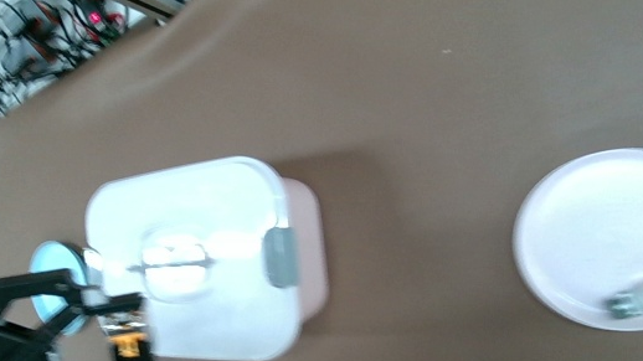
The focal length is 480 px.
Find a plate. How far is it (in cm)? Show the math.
Location: (597, 228)
Opposite edges: (597, 153), (597, 328)
Size in pixels = 328 - 153 = 175 px
Real size: about 18.2 cm
Depth = focal length * real size / size in pixels = 480 * 18.2 / 175 = 49.9 cm
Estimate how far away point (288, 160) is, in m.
0.685
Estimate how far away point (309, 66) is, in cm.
65.7
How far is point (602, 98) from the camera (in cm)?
49.5
